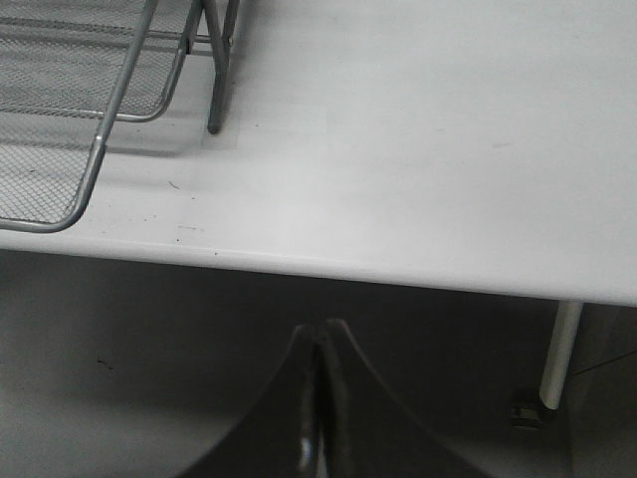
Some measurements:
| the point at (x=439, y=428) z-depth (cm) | 96 |
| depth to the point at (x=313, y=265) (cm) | 37 |
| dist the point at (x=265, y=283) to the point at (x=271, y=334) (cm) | 11 |
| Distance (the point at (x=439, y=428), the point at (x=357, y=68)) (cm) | 77 |
